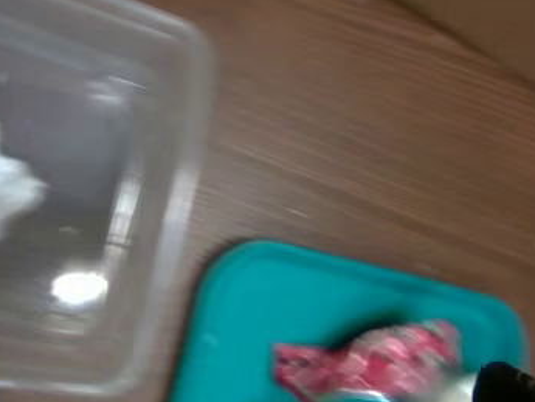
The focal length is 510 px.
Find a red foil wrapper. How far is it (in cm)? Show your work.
Pixel: (393, 363)
Endpoints: (363, 334), (373, 398)
Span in pixels = √((373 − 363)² + (398 − 334)²) = 65 px
True span ≈ 5.0 cm
Depth = focal length × true span ÷ span in pixels = 510 × 5.0 ÷ 65 = 39.2 cm
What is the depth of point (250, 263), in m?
0.367
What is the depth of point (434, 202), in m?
0.430
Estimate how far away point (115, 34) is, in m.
0.285
